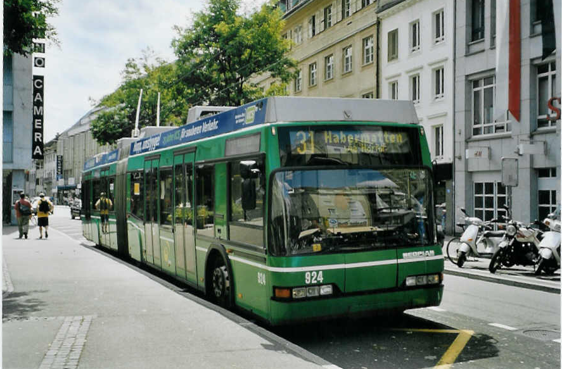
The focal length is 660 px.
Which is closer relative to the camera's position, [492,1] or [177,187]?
[177,187]

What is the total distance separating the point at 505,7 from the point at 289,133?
54.6 ft

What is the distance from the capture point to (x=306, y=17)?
41739 mm

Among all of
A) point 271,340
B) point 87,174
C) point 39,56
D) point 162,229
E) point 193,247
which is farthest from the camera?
point 39,56

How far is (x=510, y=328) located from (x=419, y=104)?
853 inches

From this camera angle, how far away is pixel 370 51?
109 ft

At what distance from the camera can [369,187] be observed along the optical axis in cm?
699

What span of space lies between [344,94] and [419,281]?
95.9ft

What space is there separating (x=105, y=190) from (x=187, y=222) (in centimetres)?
805

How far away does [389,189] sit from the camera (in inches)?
279

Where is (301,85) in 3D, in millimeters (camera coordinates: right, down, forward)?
(1335, -6352, 41931)

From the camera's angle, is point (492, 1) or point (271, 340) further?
point (492, 1)

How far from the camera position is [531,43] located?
21.4 meters

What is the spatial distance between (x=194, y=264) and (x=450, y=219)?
1801cm

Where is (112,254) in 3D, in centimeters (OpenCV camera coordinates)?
(-463, 192, 1805)

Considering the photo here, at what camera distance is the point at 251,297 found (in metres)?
7.44

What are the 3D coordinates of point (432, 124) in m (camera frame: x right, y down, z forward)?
(6.30, -2.50, 27.32)

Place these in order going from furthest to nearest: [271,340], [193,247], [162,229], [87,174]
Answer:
[87,174]
[162,229]
[193,247]
[271,340]

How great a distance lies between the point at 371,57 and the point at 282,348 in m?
28.4

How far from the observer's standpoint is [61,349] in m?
6.23

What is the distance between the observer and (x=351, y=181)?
6918mm

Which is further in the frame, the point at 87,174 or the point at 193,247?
the point at 87,174

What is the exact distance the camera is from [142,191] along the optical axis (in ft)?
42.4
